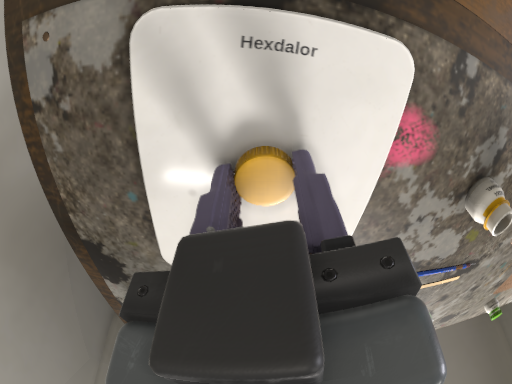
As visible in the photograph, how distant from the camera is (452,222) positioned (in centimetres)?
21.8

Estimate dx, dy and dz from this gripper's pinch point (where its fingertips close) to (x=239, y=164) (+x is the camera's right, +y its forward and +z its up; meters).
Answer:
(-0.016, -0.012, 0.006)

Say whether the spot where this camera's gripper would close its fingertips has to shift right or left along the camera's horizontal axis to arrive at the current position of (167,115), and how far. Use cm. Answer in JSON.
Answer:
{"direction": "left", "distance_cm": 5.9}

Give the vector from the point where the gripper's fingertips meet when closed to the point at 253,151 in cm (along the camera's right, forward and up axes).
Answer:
(-0.7, -1.1, 1.3)

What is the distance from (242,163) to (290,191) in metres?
0.04

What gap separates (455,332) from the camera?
1.86 m

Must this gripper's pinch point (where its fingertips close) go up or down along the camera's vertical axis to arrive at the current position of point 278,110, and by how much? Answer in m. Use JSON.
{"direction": "up", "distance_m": 0.036}

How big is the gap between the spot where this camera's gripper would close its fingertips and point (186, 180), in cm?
5.4

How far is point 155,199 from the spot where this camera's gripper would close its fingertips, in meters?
0.09

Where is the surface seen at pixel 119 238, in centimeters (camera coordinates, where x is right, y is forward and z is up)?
(-14.5, 23.2, -4.9)

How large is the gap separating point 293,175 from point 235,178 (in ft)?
0.12

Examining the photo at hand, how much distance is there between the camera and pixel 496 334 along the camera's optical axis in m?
1.70

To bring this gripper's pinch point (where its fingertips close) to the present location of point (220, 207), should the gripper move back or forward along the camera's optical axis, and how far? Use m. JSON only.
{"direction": "back", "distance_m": 0.040}

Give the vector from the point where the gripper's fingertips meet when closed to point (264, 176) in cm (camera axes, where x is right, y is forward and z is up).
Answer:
(-0.1, -0.9, -0.1)

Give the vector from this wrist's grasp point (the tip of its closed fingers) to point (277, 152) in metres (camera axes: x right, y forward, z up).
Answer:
(0.007, -0.012, 0.013)

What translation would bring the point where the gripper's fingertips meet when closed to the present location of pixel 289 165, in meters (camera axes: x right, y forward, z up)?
(0.014, -0.014, 0.005)

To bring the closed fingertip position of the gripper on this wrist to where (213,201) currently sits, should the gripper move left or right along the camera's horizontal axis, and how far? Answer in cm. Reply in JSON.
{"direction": "left", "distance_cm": 2.7}

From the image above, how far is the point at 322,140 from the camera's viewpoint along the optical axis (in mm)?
147

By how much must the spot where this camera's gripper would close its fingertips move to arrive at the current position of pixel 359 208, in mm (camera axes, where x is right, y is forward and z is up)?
(75, 22, -24)

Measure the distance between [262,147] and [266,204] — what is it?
0.04 metres
